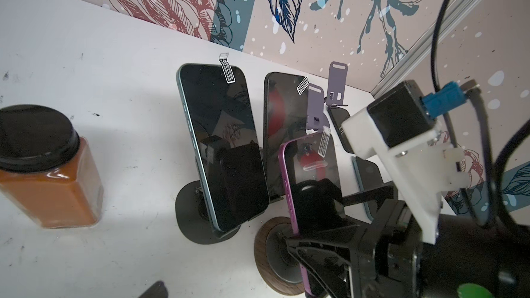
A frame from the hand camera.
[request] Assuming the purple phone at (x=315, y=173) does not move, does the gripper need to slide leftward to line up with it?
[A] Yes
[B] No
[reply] B
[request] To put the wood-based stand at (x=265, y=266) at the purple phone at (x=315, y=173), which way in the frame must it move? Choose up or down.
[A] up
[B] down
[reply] A
